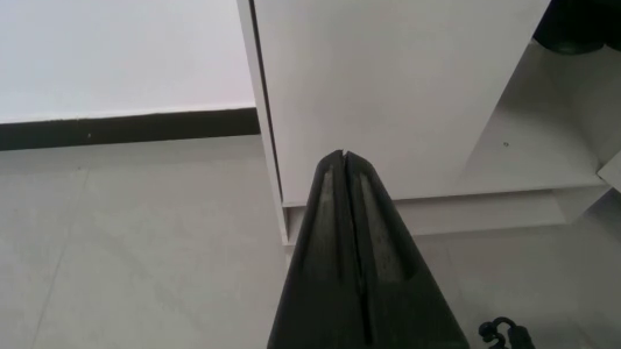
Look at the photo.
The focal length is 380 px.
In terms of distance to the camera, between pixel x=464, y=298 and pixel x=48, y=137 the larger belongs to pixel x=48, y=137.
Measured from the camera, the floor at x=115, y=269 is 0.479 m away.
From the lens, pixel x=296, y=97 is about 0.286 m away.
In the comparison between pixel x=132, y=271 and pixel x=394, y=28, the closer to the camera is pixel x=394, y=28.
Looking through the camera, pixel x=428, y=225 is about 0.507 m away.
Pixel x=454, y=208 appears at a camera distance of 0.515 m.
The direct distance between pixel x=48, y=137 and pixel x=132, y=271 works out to 0.262 m.
